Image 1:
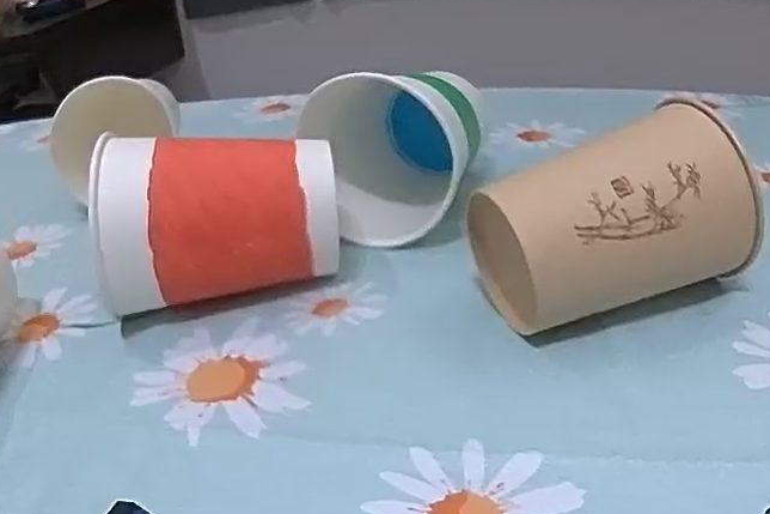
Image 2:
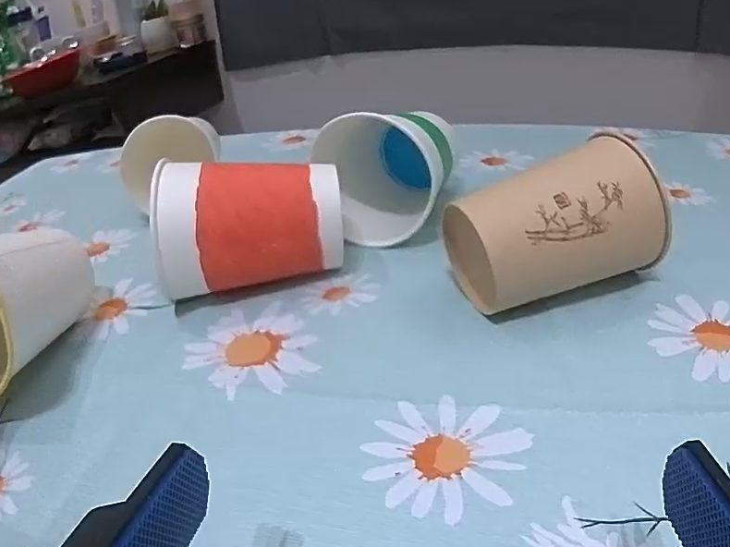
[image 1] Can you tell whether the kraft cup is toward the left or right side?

right

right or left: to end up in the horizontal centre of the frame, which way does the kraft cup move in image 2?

left

